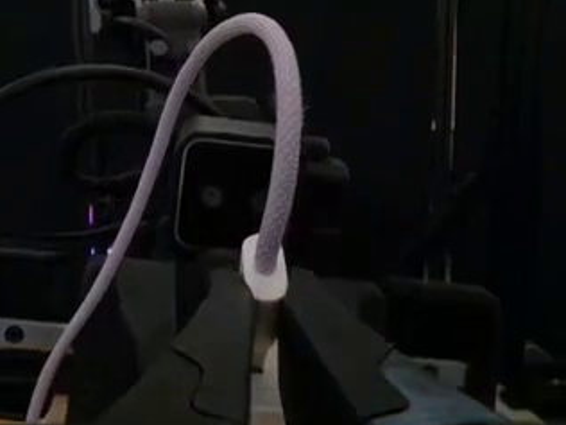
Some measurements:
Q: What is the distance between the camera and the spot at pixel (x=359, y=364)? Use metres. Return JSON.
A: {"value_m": 0.072}
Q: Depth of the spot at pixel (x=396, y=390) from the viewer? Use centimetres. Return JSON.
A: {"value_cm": 6.6}
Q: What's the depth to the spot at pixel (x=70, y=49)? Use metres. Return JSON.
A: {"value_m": 1.116}
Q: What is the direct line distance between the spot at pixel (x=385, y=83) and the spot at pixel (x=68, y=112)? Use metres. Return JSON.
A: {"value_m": 0.687}
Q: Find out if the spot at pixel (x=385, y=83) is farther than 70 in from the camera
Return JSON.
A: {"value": false}
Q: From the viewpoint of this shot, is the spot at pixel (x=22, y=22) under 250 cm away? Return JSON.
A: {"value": true}
